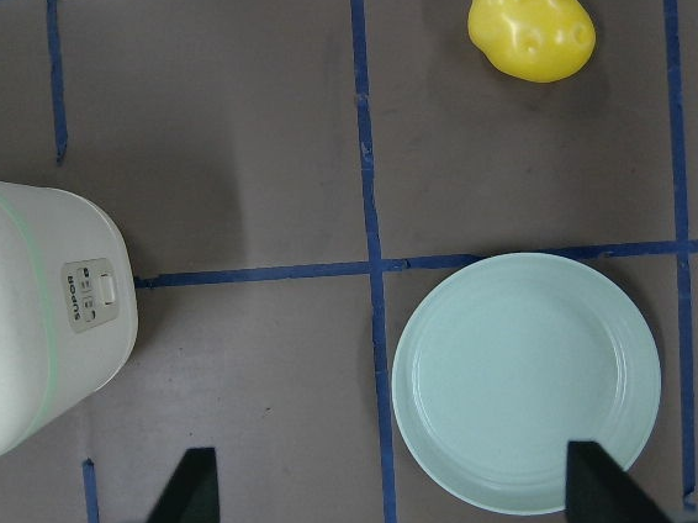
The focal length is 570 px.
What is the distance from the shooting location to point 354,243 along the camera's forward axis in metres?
0.460

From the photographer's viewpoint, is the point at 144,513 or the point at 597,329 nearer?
the point at 597,329

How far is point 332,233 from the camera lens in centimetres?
46.0

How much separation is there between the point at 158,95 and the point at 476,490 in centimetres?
40.4

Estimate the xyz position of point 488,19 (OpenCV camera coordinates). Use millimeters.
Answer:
(100, -173, 406)

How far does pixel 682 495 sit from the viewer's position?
0.463m

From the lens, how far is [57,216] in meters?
0.362

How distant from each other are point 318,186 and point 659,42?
0.285m

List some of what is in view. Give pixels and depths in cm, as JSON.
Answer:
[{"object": "table", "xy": [516, 163], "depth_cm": 45.0}, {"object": "small control panel", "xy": [88, 296], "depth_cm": 36.2}]

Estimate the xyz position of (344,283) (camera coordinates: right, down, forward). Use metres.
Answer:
(-0.003, 0.017, 0.462)

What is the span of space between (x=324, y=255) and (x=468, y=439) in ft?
0.608

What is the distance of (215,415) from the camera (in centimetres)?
47.4

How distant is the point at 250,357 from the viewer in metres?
0.469

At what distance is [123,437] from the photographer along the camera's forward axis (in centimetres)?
47.8

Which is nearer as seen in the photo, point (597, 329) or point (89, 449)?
point (597, 329)

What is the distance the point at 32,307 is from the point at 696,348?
47.0 centimetres

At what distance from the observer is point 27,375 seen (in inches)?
12.08
